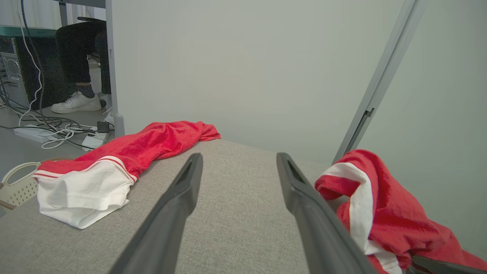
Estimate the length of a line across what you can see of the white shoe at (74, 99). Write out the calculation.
Physical span ≈ 13.0 cm
Edge pixels: (74, 92), (76, 111)
Span in the image = √((76 − 74)² + (111 − 92)²) = 19 px
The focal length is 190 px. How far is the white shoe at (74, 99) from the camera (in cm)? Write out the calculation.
Depth = focal length × physical span ÷ span in the image = 190 × 13.0 ÷ 19 = 130.0 cm
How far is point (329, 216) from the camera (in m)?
0.066
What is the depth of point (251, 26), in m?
0.604
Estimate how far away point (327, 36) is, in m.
0.587
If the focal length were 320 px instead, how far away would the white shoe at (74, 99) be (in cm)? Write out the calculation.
Depth = focal length × physical span ÷ span in the image = 320 × 13.0 ÷ 19 = 218.9 cm
